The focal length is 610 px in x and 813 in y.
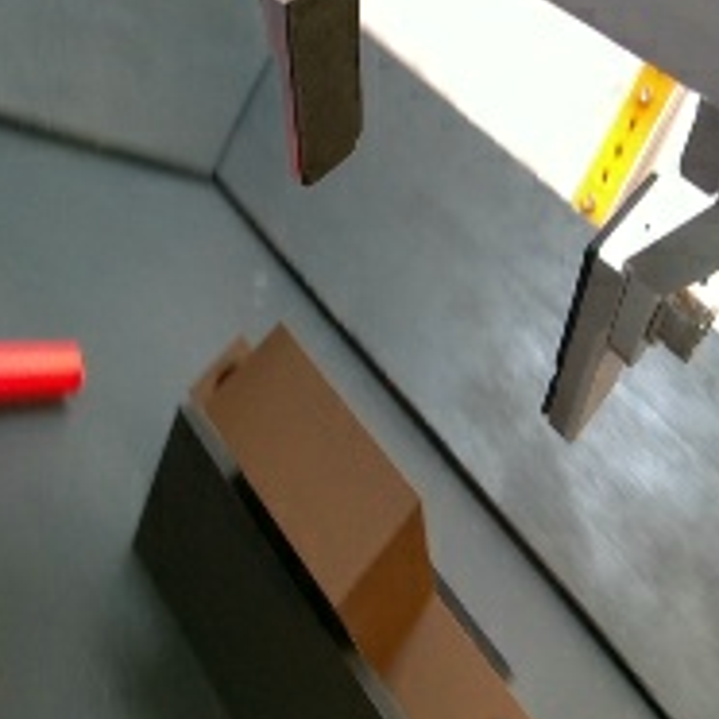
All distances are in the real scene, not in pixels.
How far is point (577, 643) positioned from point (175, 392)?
0.25m

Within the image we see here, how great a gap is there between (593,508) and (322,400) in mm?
275

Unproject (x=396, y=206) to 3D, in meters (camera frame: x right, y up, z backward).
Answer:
(0.031, 0.095, -0.506)

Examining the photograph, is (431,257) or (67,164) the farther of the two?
(431,257)

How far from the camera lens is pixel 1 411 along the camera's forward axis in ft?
0.79

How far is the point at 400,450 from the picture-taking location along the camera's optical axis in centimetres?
39.1

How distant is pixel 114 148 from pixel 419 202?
0.24 meters

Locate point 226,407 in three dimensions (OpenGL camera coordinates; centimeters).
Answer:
(-3.7, -1.0, -17.2)

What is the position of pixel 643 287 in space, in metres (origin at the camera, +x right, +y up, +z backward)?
(0.047, 0.009, -0.097)

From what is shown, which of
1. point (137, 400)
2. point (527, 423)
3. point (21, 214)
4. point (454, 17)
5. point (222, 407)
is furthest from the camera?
point (454, 17)

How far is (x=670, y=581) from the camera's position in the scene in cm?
35.7

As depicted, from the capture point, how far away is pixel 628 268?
9.8cm

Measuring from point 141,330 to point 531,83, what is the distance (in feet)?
1.41

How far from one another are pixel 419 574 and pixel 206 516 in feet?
0.24

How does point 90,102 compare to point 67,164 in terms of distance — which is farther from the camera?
point 90,102

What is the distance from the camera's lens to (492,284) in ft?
1.52

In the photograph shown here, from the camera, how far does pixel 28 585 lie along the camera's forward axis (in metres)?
0.20

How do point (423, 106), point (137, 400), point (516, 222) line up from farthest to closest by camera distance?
point (423, 106), point (516, 222), point (137, 400)

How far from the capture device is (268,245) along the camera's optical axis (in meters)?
0.51

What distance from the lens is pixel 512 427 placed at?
411mm

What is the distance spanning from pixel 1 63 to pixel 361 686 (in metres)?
0.39

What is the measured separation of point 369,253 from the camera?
0.49 metres

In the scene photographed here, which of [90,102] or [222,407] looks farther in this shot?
[90,102]
